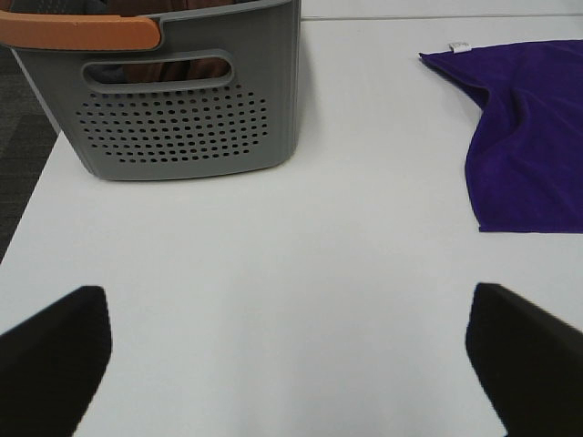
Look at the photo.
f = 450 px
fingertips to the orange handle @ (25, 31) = 32.7 cm
